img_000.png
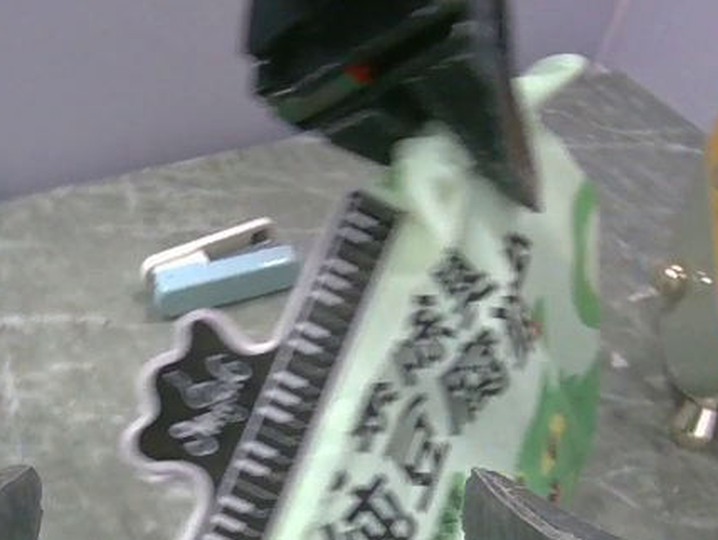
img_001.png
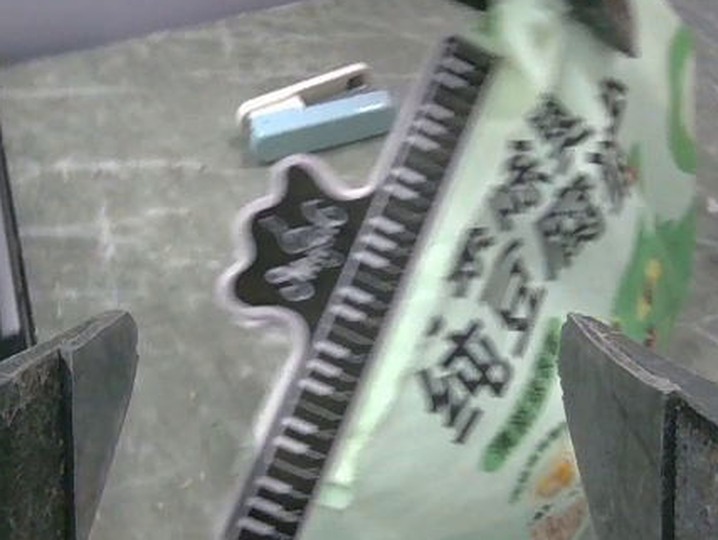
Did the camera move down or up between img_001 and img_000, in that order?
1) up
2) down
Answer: 1) up
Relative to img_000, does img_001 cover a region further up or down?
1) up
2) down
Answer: 2) down
